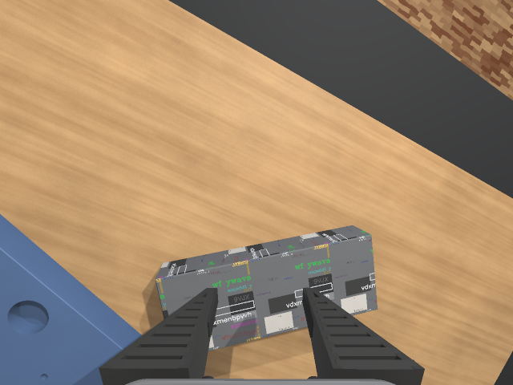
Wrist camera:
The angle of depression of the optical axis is 78°.
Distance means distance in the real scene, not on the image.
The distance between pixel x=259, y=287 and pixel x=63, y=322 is 0.139 metres.
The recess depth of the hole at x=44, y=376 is 0.003 metres.
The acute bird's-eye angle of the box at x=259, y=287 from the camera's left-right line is 9°.
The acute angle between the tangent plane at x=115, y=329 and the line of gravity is 0°.
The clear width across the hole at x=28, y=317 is 0.025 metres.
